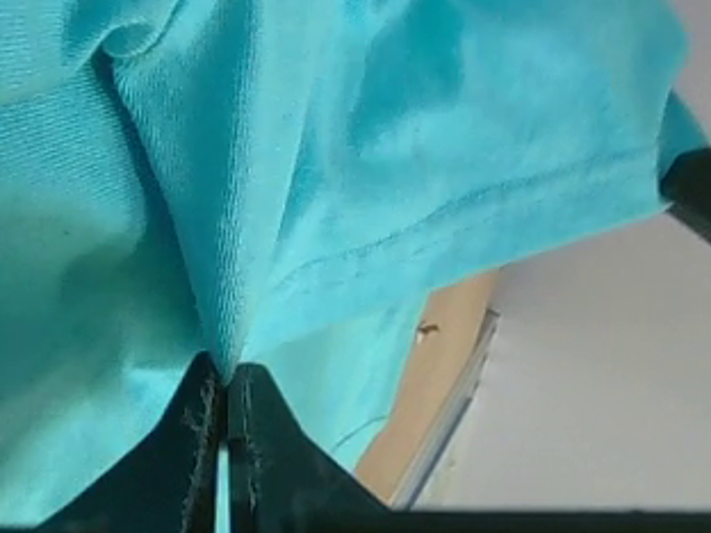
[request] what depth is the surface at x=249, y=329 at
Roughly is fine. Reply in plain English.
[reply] Seen from the camera, the surface at x=249, y=329 lies at a depth of 0.15 m.
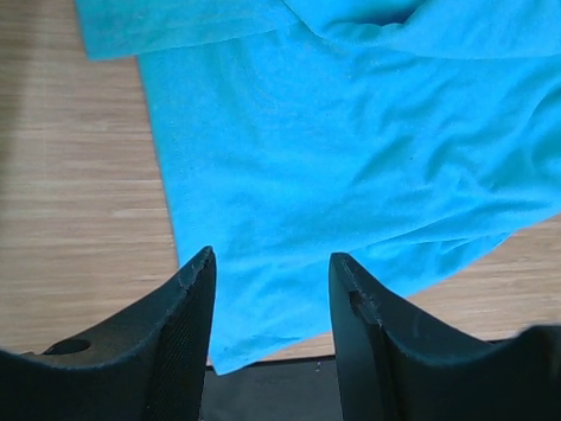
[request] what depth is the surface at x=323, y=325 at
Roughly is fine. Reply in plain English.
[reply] Seen from the camera, the surface at x=323, y=325 lies at a depth of 0.32 m.
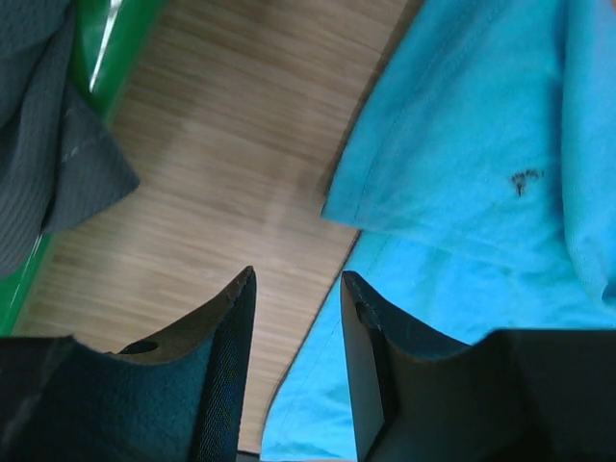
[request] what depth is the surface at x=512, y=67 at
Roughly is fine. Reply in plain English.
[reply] Seen from the camera, the surface at x=512, y=67 lies at a depth of 0.12 m.
